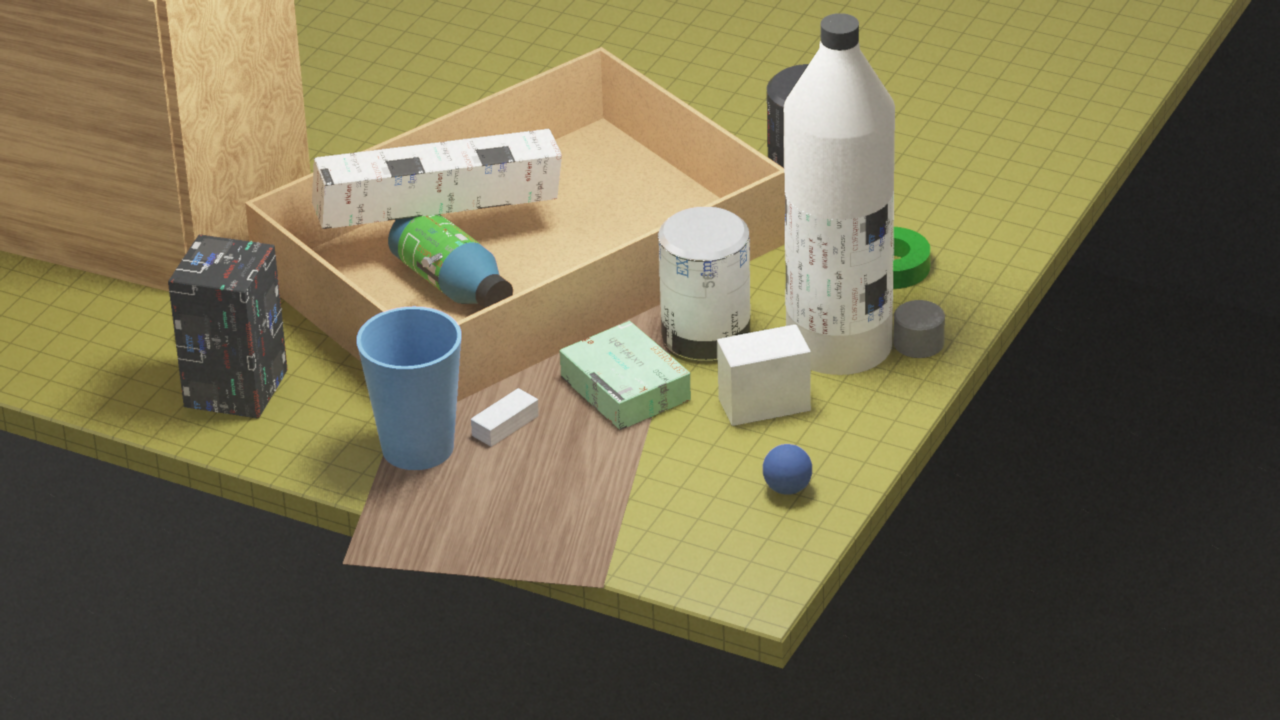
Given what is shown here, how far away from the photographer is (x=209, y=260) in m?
3.071

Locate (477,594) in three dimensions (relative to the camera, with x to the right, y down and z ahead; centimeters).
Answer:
(-18.4, 26.5, 432.0)

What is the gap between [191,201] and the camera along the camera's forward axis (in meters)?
3.195

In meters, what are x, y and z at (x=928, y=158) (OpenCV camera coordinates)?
(0.256, -0.179, 3.388)

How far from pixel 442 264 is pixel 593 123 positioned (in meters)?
0.303

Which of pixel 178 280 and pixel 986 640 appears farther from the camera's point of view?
pixel 986 640

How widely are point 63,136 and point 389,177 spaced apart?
0.276 m

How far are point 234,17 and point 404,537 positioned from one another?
1.639 feet

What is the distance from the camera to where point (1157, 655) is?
4.202 m

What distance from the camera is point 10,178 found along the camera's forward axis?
3.260m

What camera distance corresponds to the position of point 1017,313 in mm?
3207

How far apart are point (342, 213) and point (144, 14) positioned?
0.249 meters

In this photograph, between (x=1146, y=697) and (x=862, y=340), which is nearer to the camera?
(x=862, y=340)

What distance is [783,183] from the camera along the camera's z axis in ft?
10.661

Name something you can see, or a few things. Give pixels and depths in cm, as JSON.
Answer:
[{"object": "box", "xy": [228, 325], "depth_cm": 306.0}, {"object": "cup", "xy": [412, 383], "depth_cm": 298.6}]

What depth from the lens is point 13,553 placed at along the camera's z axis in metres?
4.403

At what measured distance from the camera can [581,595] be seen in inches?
115.97
